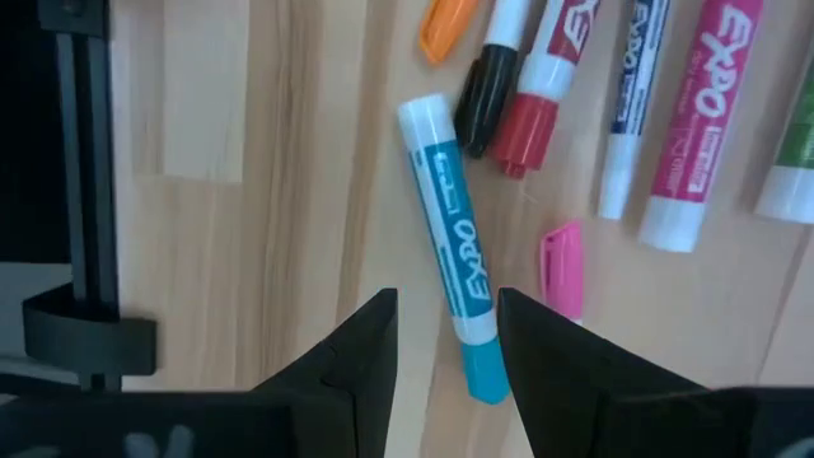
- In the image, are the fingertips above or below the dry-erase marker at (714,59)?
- The fingertips appear below the dry-erase marker at (714,59) in the image.
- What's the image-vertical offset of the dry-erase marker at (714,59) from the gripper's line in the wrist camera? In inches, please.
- Estimate: 2.4 in up.
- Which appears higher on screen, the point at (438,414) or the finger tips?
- In the image, the finger tips appear higher than the point at (438,414).
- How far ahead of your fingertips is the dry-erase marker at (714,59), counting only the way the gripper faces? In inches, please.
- The dry-erase marker at (714,59) is 1.8 in ahead.
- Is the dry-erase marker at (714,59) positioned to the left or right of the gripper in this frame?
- That's right.
